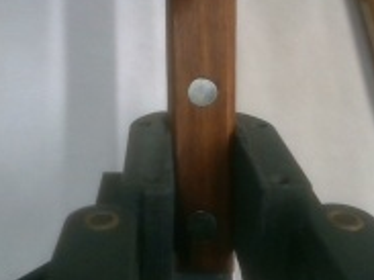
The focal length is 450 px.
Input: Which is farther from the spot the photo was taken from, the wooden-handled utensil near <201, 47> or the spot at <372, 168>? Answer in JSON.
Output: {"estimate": "spot at <372, 168>"}
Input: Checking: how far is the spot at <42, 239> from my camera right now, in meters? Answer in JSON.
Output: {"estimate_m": 0.124}
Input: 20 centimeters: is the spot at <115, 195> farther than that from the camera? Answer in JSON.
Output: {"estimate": false}
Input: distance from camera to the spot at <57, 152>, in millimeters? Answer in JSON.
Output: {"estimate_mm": 129}
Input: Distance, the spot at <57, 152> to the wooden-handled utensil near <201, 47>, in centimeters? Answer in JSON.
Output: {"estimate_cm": 6.7}
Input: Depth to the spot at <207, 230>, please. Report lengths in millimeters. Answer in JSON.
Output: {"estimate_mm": 84}
